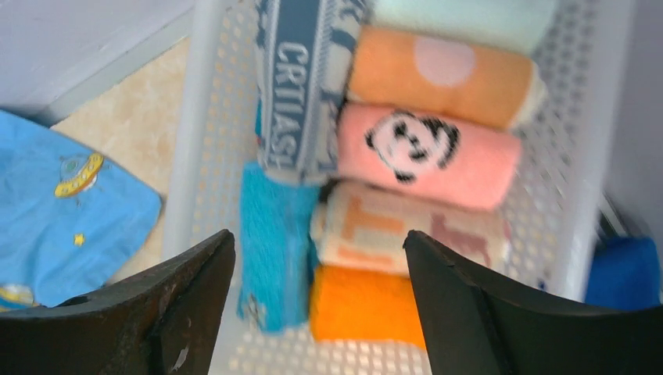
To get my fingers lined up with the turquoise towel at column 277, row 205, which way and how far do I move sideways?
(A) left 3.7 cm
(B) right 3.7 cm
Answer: (A)
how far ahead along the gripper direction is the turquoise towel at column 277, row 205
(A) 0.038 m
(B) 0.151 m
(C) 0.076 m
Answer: (C)
